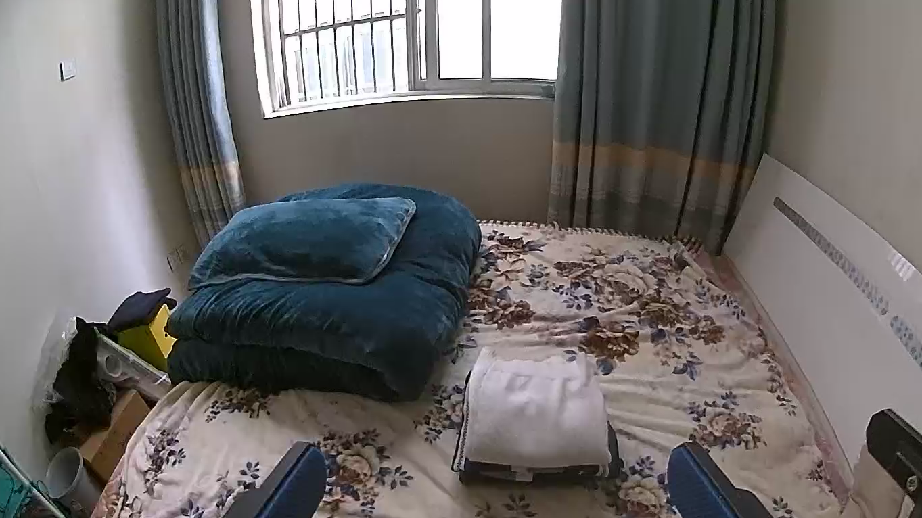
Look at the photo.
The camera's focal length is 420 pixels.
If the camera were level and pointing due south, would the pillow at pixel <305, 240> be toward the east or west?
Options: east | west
east
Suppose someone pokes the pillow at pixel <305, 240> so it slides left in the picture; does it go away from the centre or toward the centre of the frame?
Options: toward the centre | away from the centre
away from the centre
